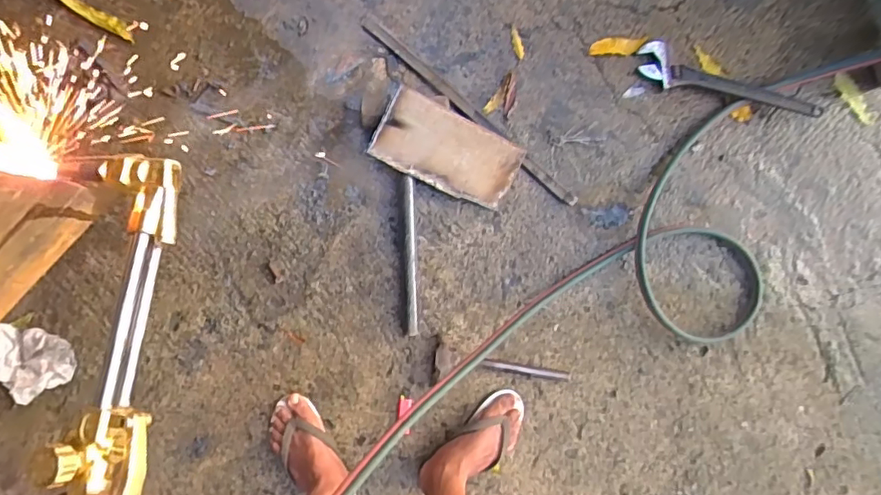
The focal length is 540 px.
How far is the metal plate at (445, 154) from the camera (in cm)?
98.7
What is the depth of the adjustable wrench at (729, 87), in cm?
105.6
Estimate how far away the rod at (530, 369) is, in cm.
106.9
